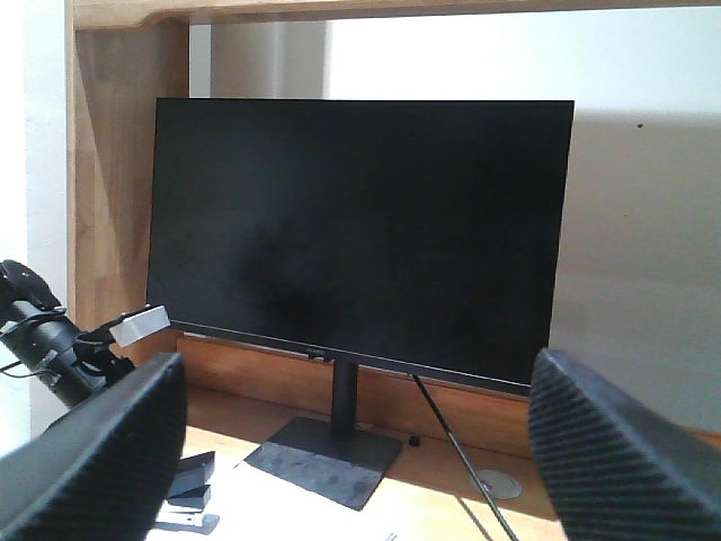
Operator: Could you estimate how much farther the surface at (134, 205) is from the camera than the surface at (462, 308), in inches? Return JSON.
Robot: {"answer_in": 7.9}
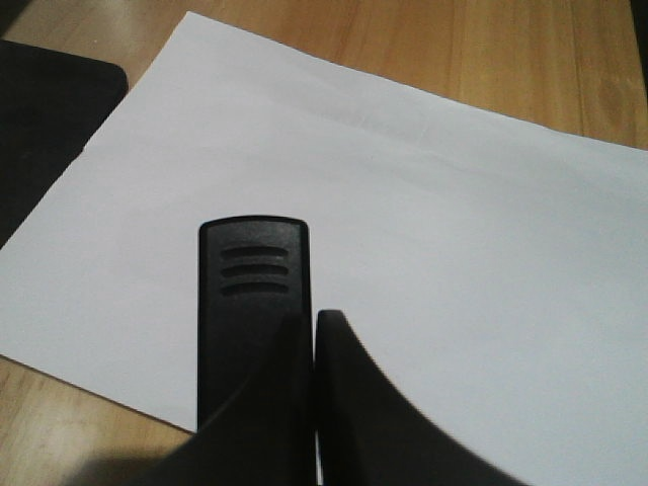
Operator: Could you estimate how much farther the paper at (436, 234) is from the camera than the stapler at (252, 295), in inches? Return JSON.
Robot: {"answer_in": 4.3}
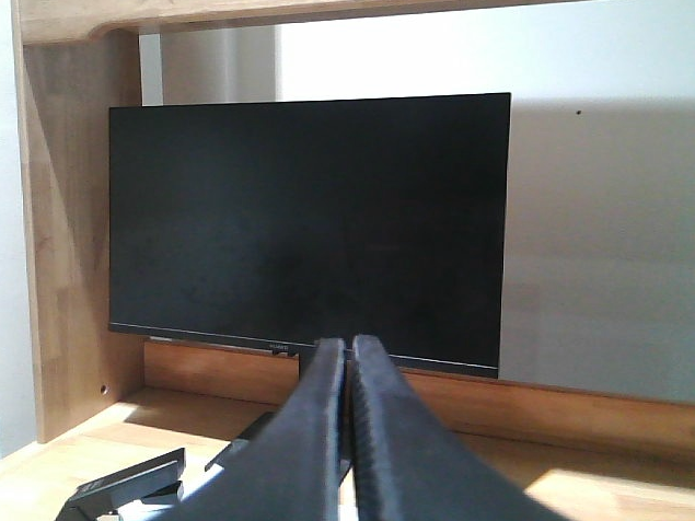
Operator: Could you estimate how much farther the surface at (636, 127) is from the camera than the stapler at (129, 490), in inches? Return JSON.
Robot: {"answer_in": 12.1}
